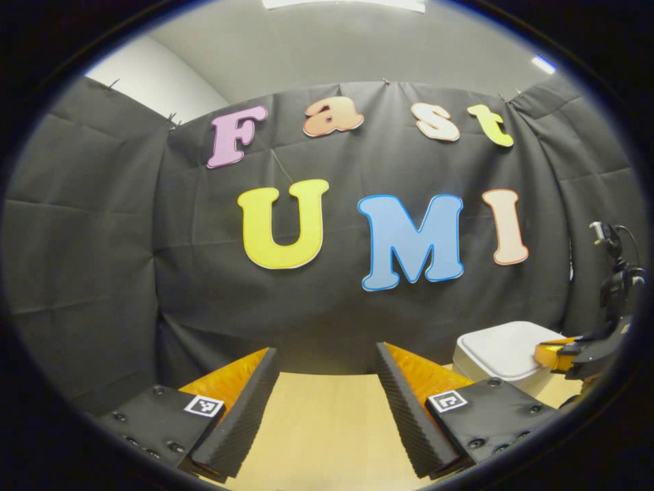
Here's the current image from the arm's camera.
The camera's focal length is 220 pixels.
- Say the depth of point (334, 174). Measure in metres.
- 0.588 meters
- Say the depth of point (173, 193). Measure in metres.
- 0.715 meters
- Say the depth of point (401, 112). Measure in metres.
- 0.558 meters
